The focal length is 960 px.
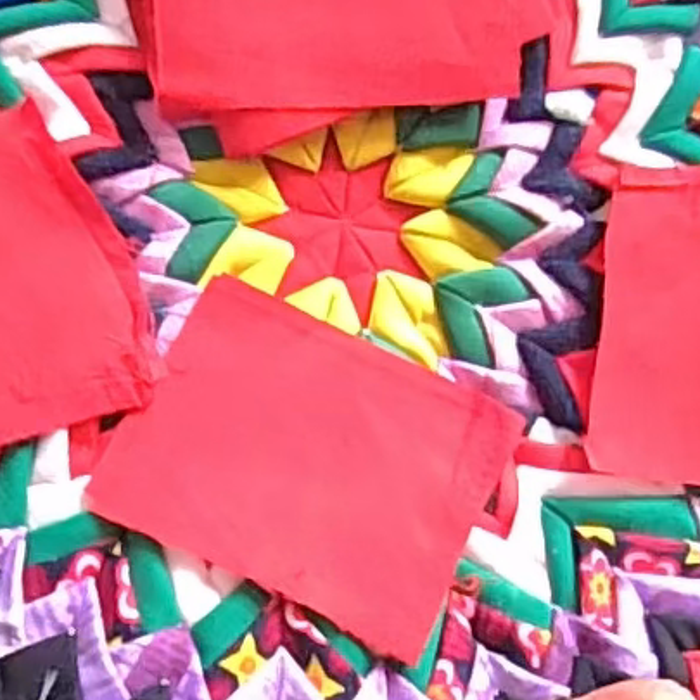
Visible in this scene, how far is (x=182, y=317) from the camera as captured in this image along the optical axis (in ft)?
0.670

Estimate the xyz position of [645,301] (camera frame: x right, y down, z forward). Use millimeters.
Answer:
(62, -10, 209)

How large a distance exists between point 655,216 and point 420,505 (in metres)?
0.080

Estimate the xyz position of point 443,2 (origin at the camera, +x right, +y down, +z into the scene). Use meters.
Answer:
(0.020, -0.075, 0.207)

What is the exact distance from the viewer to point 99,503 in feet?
0.623

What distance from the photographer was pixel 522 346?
211mm

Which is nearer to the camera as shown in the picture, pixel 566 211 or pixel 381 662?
pixel 381 662

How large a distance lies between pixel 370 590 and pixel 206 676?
0.035 m

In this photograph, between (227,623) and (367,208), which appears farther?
(367,208)

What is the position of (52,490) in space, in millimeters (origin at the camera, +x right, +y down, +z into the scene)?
(-60, 28, 193)

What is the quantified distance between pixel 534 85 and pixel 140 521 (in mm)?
126

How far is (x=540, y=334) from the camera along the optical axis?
212 mm

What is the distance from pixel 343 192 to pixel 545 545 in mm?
87

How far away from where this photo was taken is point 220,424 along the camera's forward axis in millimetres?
193

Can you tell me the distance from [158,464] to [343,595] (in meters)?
0.044

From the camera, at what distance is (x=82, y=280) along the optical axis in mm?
198

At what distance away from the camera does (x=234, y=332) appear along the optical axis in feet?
0.656

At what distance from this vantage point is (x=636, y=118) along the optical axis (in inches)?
8.54

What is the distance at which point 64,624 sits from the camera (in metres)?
0.184

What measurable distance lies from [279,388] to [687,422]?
8.7cm
